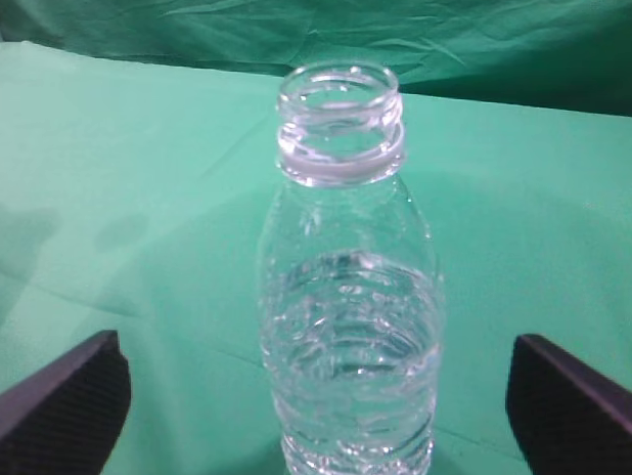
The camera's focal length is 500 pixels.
Question: What is the range offset of the point at [130, 355] behind the point at [565, 393]?
Answer: 7.5 in

Question: Estimate depth: the point at [530, 121].
Answer: 17.7 in

Question: Length of the straight line joining the point at [190, 186] and the point at [620, 396]?
Answer: 14.5 in

Question: Where along the depth axis is the point at [266, 274], counting from the camera?
Answer: 12.6 in

Question: Does the camera see the point at [610, 462] from a shorter distance than the point at [190, 186]? (yes/no)
Answer: yes

Question: How far is the point at [620, 396] from where the picture was taken?
Answer: 3.5 in

